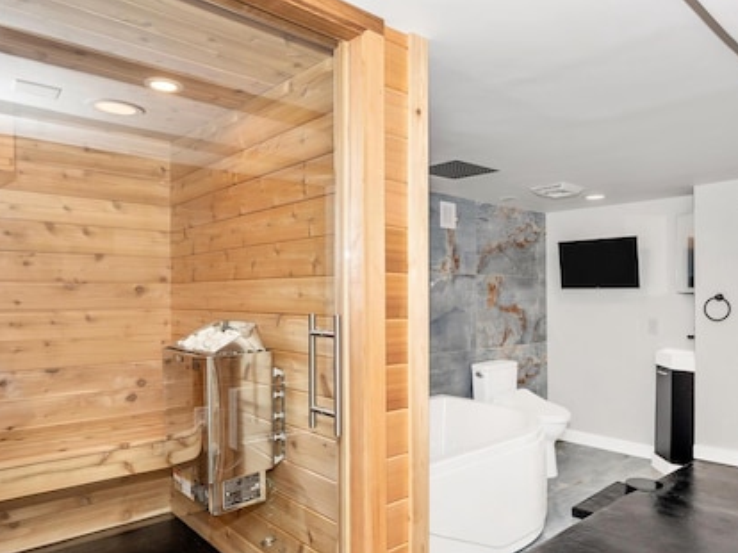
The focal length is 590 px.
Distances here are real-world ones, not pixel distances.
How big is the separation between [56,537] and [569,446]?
176 inches

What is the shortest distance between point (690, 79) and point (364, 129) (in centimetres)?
142

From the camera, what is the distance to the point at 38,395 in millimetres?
2037

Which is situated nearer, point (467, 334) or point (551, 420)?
point (551, 420)

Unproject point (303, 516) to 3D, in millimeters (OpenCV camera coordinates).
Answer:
(-228, 864, 2116)

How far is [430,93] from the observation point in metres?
2.61

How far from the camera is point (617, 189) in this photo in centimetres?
461

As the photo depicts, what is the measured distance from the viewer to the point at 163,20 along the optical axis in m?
1.76

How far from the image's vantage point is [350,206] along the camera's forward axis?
186cm

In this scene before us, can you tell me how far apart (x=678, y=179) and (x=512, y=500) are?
8.80 feet

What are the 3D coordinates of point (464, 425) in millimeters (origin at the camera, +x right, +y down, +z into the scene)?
(703, 1088, 4222)

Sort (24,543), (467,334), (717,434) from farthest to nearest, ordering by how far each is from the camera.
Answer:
(467,334) → (717,434) → (24,543)

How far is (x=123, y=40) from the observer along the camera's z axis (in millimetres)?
1836

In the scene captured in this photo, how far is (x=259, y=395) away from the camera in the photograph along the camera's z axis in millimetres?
2268

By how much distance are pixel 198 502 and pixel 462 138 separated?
2.22 metres

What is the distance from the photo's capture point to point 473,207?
16.7 feet

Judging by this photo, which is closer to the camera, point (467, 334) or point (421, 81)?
point (421, 81)

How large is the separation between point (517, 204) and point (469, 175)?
1299 millimetres

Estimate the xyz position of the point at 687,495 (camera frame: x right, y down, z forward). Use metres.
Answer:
(2.00, 1.37, 3.48)

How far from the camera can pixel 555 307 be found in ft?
18.7

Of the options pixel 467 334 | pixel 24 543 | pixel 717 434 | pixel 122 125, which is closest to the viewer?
pixel 24 543

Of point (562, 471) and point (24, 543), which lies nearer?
point (24, 543)

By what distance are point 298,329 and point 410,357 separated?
1.41 ft
